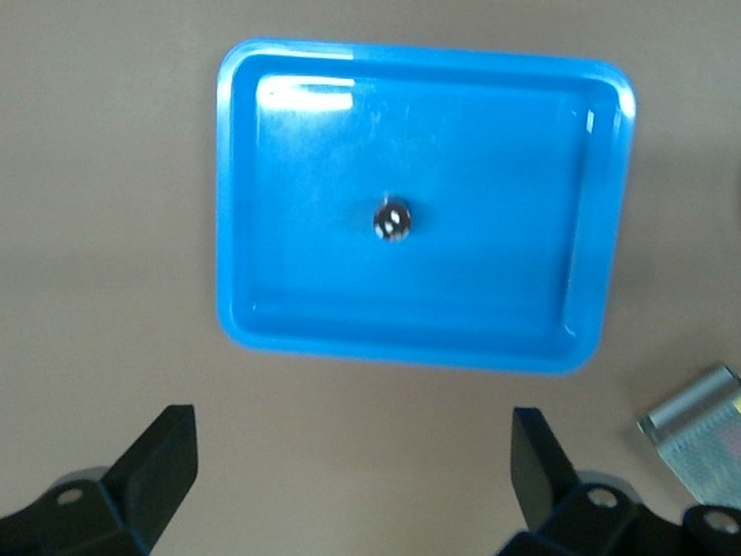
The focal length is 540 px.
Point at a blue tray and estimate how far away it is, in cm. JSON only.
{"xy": [501, 148], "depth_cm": 46.2}
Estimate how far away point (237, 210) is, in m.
0.46
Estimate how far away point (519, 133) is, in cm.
45.9
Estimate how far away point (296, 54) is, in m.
0.43
